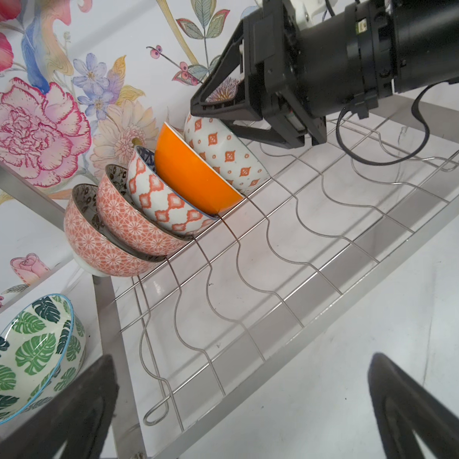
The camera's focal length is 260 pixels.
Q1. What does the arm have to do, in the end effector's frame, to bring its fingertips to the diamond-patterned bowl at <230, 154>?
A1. left 1.3 centimetres, up 3.2 centimetres and forward 18.4 centimetres

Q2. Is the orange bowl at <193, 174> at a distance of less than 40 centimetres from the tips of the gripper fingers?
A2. yes

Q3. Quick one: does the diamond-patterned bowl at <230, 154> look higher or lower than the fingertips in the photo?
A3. higher

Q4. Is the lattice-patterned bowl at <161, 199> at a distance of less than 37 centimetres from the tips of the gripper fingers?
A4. yes

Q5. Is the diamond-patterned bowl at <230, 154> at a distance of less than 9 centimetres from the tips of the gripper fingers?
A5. no

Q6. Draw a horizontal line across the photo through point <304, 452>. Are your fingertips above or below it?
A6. above

